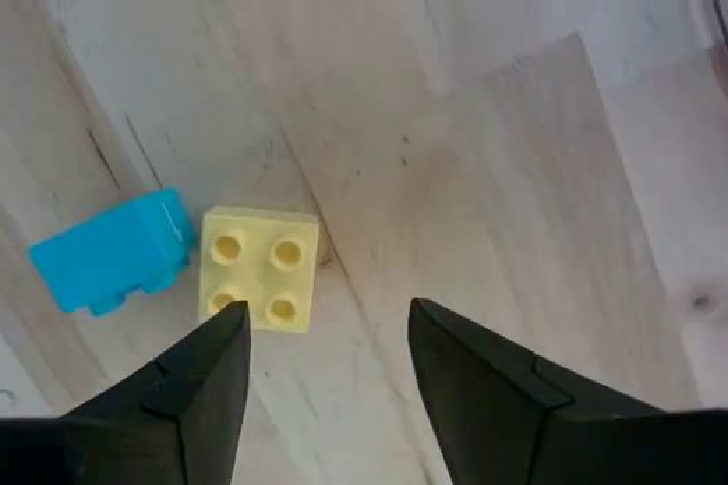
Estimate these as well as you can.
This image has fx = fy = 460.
In the gripper frame, how far must I translate up or down so I'm aligned with the yellow block at (x=258, y=268) in inches? Up: 0.3 inches.
In the gripper frame, how far must I translate up or down so I'm aligned with the blue block at (x=113, y=251) in inches? Up: 0.6 inches.
Going 0.3 inches along the direction the fingers point: short of the yellow block at (x=258, y=268) still? Yes.
Does the yellow block at (x=258, y=268) lie on the left-hand or right-hand side of the gripper? Left.
Which side would I find the blue block at (x=113, y=251) on relative to my fingers, left or right? Left.
How far should I advance the hand so its fingertips are level with the blue block at (x=113, y=251) in inches? 0.4 inches.
